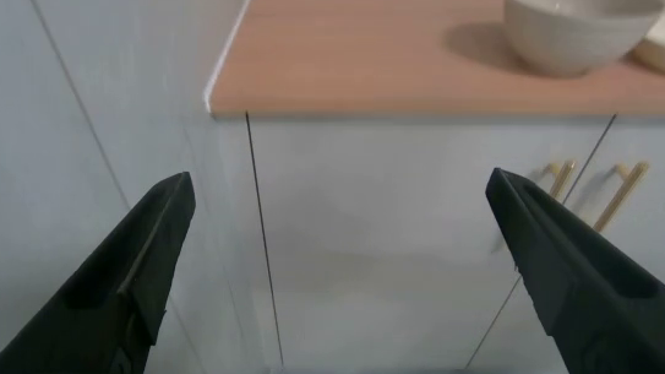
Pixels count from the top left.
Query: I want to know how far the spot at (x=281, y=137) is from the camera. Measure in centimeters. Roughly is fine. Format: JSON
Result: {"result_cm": 38}
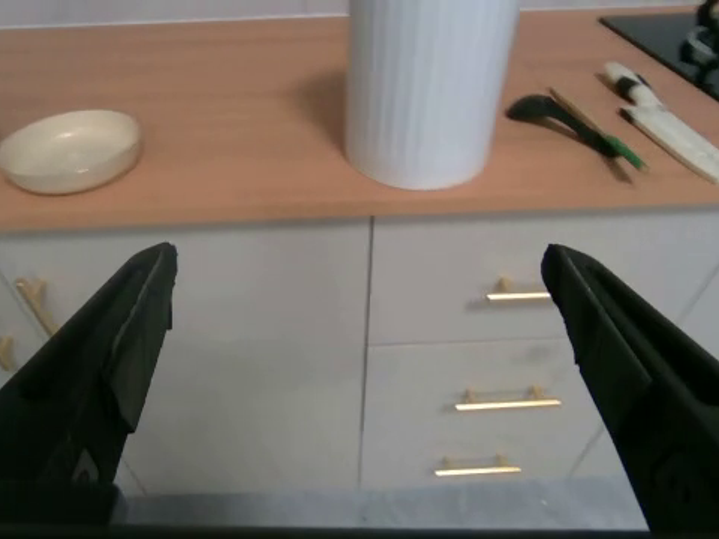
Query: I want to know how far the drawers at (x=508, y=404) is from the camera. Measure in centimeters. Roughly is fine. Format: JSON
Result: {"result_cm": 64}
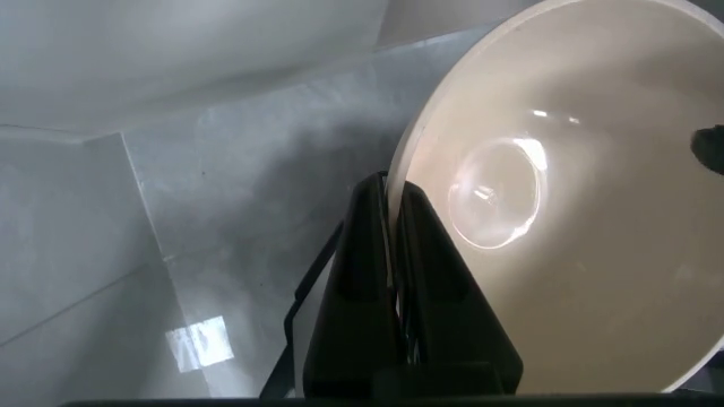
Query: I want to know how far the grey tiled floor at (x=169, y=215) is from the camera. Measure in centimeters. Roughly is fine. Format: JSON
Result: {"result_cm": 62}
